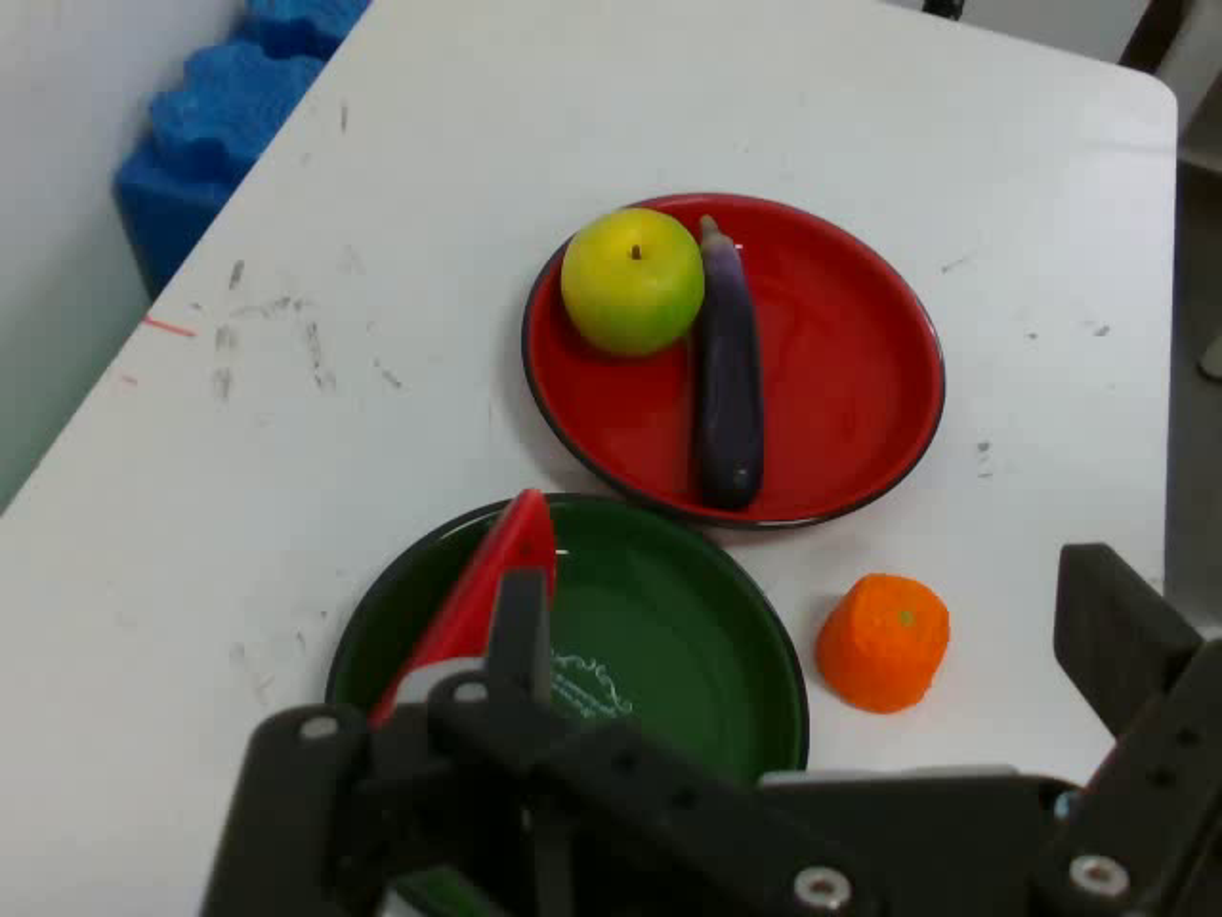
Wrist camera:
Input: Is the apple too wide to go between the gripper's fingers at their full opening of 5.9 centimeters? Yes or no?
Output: yes
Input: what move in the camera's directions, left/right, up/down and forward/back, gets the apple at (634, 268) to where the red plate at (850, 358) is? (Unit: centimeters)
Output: 13.0 to the right, 4.5 down, 5.5 forward
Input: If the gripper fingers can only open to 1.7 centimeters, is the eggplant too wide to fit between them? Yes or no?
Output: yes
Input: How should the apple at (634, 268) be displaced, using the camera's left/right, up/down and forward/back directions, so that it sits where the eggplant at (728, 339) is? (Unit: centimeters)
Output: 5.2 to the right, 3.8 down, 0.5 forward
